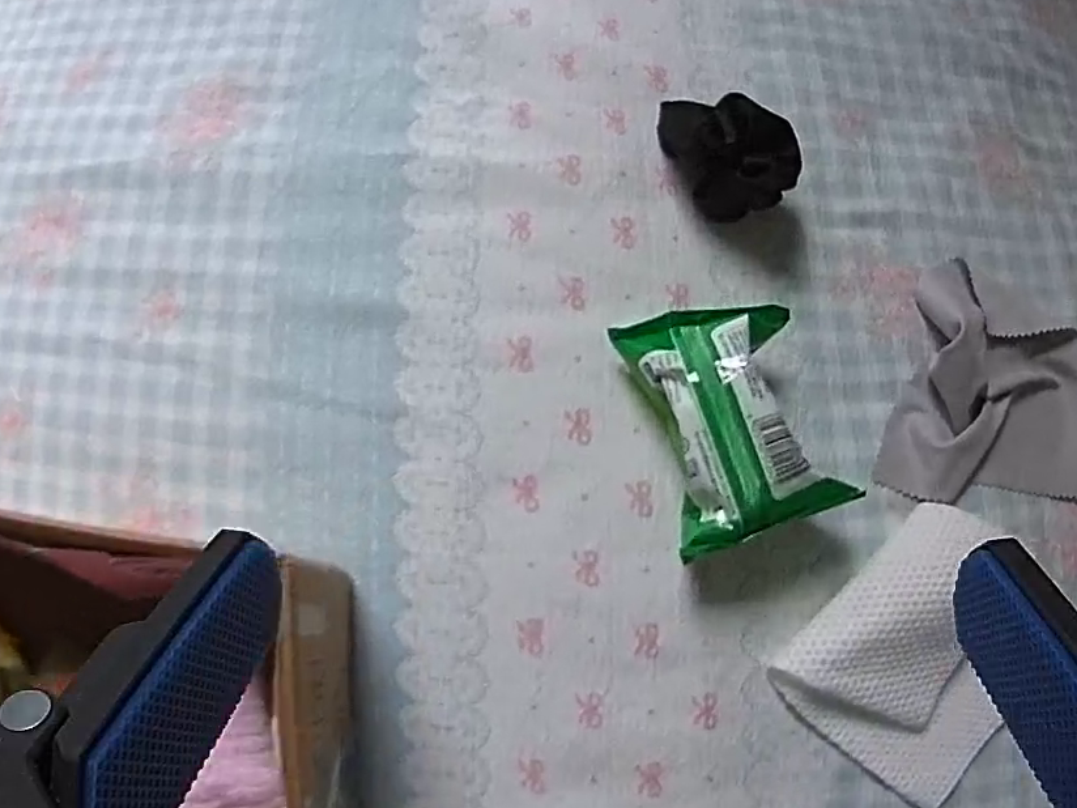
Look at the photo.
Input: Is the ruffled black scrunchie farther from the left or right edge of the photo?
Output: left
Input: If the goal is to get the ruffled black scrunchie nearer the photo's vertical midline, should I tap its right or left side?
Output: right
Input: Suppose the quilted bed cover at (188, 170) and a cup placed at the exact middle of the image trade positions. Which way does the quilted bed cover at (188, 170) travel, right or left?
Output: right
